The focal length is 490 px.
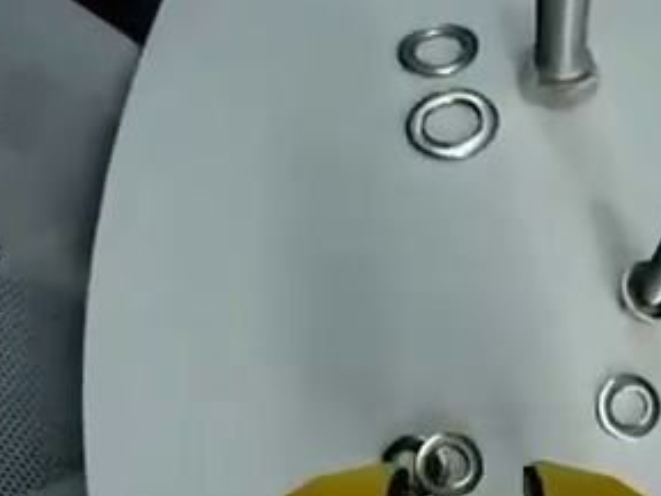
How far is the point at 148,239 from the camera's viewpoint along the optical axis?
208mm

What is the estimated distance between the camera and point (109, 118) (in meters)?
0.278

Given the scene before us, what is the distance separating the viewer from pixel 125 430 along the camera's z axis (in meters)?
0.169

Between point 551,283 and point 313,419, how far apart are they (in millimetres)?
86

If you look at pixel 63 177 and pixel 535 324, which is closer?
pixel 535 324

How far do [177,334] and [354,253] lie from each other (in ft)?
0.249

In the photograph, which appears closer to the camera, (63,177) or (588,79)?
(588,79)

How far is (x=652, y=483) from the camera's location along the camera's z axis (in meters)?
0.101

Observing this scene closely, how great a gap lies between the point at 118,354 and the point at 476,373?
0.468 feet

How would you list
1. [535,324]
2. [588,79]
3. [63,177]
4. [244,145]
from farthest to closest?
1. [63,177]
2. [244,145]
3. [588,79]
4. [535,324]

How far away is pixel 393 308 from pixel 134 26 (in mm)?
790

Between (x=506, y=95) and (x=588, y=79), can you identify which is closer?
(x=588, y=79)

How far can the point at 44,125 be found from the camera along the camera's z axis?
240 mm

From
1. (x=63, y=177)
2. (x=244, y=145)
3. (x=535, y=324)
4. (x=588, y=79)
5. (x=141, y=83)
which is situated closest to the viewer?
(x=535, y=324)

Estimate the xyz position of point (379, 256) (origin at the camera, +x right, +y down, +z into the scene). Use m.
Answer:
(0.017, 0.003, 0.164)

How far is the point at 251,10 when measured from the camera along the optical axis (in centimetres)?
27.5

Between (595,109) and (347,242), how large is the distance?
109mm

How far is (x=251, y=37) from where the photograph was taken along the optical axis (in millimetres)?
257

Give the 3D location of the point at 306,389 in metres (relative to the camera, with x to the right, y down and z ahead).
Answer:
(-0.009, 0.045, 0.151)

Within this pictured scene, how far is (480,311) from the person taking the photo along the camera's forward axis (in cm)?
14.3

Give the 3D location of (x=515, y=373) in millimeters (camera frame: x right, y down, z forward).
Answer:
(53, 37, 130)

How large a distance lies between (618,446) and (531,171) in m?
0.098

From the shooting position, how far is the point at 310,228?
0.179 meters
